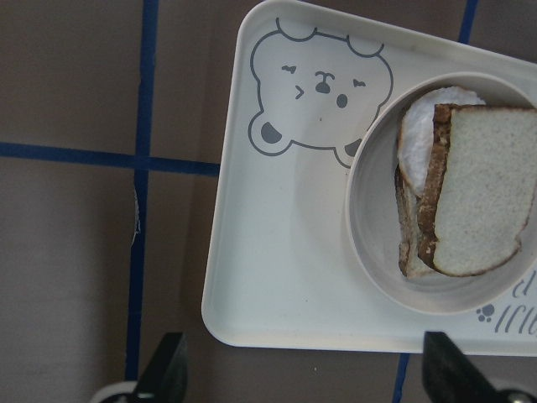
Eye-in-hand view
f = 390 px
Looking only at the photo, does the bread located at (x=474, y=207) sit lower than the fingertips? No
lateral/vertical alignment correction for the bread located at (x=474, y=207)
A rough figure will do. 14 cm to the right, 4 cm up
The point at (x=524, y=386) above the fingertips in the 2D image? No
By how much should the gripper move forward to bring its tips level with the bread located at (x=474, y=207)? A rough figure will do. Approximately 14 cm
